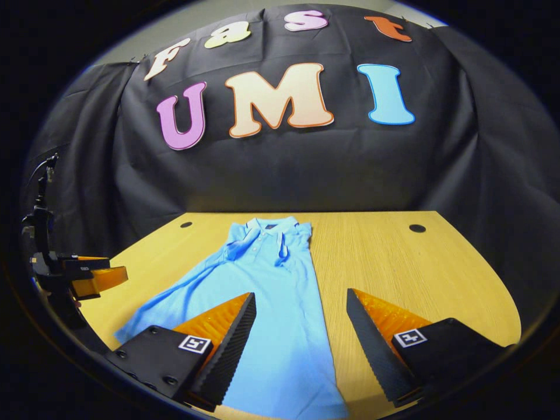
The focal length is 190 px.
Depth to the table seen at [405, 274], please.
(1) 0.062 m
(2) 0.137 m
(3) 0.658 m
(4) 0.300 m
(4) 0.300 m
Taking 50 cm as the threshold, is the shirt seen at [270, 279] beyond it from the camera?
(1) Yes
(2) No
(2) No
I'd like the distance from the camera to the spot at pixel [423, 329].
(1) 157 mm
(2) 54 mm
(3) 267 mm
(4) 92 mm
(2) 54 mm
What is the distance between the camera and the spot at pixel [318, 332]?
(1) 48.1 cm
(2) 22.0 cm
(2) 22.0 cm
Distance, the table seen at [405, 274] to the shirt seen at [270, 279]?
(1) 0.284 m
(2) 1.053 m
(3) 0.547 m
(1) 0.284 m
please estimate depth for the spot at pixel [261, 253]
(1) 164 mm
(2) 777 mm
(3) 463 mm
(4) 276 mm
(3) 463 mm
